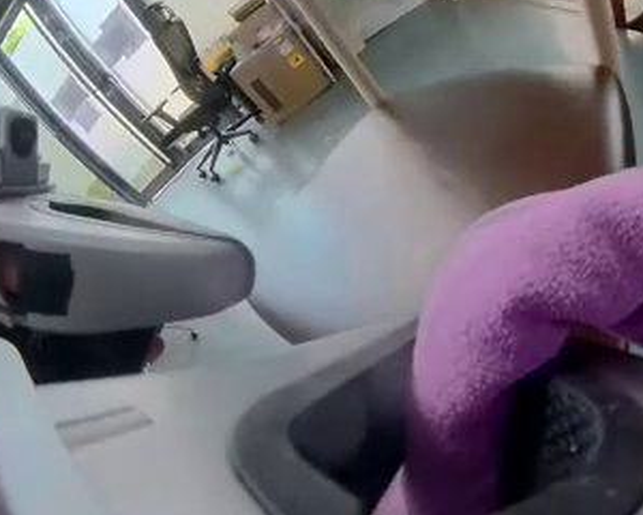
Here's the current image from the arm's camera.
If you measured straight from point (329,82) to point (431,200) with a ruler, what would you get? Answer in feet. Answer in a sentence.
Going straight from point (329,82) to point (431,200) covers 6.7 ft.
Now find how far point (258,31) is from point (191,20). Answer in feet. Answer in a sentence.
The direct distance between point (191,20) and point (258,31) works out to 3.0 ft.
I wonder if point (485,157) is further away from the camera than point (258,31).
No
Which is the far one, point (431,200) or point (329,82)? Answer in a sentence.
As for point (431,200) and point (329,82), the farther away is point (329,82).
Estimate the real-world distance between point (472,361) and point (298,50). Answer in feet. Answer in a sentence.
The estimated distance from point (298,50) to point (472,361) is 7.2 ft.
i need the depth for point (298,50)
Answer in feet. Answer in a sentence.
Point (298,50) is at a depth of 6.0 ft.
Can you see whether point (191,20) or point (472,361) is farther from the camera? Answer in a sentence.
Of the pair point (191,20) and point (472,361), the one farther out is point (191,20).
